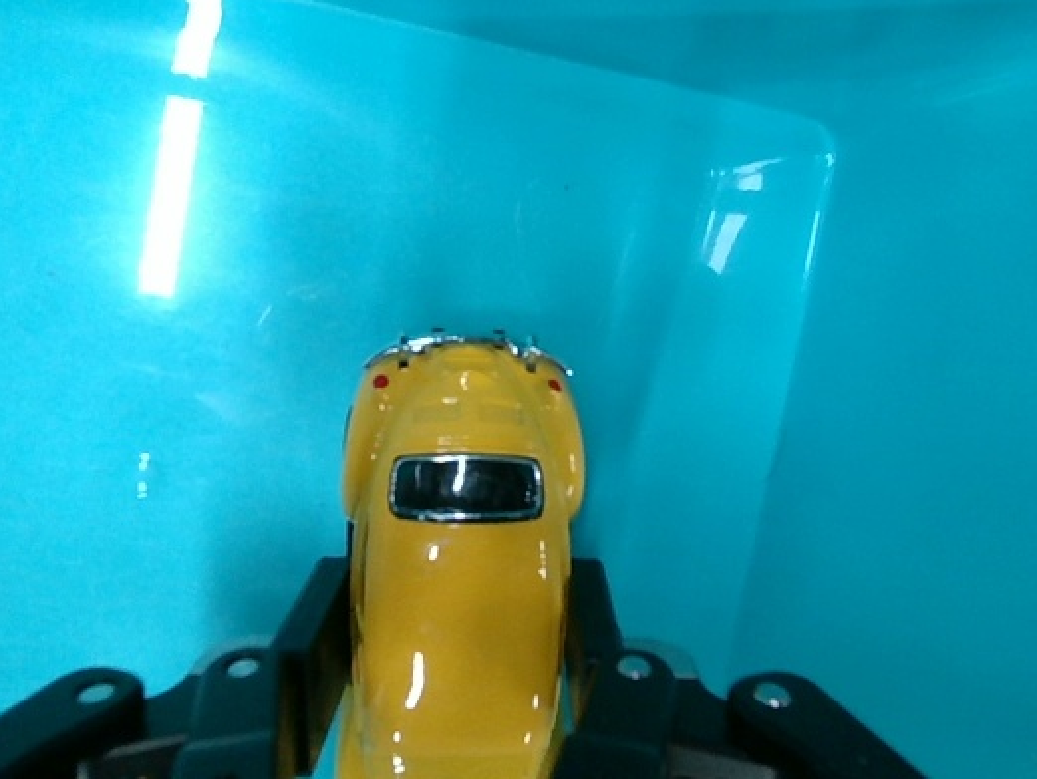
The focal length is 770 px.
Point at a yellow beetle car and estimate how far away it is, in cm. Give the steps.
Location: (455, 591)
Endpoints: (351, 558), (571, 561)
Apparent size = √((571 - 351)² + (561 - 558)²) = 220 px
Physical size ≈ 3.9 cm
Depth = focal length · physical size / apparent size = 770 · 3.9 / 220 = 13.7 cm
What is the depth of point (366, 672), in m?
0.13
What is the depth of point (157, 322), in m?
0.17
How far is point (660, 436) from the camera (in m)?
0.19
